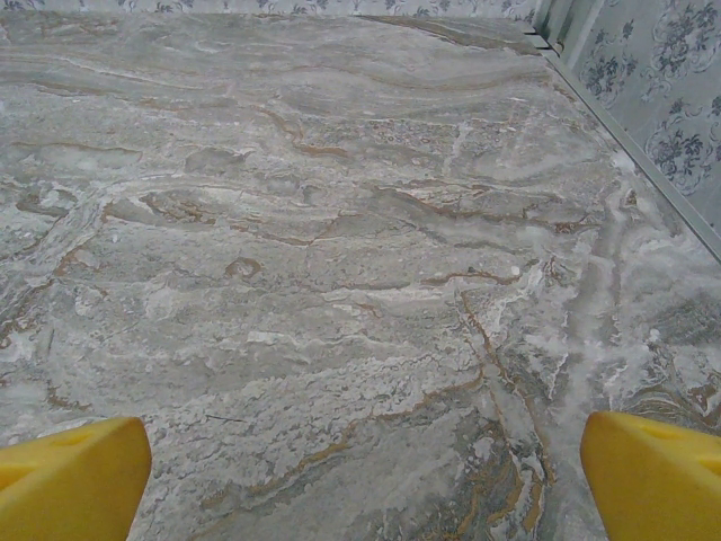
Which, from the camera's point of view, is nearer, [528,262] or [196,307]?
[196,307]

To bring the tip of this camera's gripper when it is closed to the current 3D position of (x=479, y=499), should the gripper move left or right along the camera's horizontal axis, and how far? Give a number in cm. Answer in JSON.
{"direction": "right", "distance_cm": 3.7}

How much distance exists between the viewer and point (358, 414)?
6.16 inches

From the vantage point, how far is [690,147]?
0.321 meters

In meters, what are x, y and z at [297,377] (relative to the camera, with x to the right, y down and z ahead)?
(-0.024, 0.039, 0.163)

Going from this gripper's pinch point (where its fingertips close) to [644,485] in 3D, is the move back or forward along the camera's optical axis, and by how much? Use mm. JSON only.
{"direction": "back", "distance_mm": 18}

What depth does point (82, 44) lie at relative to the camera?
301 mm

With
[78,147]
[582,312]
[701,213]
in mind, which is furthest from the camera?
[701,213]

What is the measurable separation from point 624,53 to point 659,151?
3.80 inches

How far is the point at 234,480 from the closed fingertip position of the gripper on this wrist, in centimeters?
7.0

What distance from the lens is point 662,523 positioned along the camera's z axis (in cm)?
7.1

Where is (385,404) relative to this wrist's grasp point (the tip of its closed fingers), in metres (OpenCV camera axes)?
(0.008, 0.013, 0.066)

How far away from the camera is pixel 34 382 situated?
0.154m

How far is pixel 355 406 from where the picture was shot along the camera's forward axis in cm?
15.8

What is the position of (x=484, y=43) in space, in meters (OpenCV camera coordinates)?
(0.100, -0.184, 0.354)

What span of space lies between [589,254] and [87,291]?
22.8 cm

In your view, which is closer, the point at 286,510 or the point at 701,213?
the point at 286,510

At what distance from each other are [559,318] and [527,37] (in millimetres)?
328

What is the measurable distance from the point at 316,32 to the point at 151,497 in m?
0.331

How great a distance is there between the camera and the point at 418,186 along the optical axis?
0.236 m

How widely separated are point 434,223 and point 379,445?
11.3 cm

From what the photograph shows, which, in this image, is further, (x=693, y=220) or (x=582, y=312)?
(x=693, y=220)

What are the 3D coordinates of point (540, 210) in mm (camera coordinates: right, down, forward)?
(94, -32, 232)

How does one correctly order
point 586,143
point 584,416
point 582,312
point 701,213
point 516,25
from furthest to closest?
point 516,25 → point 701,213 → point 586,143 → point 582,312 → point 584,416

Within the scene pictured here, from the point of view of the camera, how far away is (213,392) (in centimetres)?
15.7

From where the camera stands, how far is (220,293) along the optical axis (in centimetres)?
18.3

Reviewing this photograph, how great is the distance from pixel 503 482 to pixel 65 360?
16.1 cm
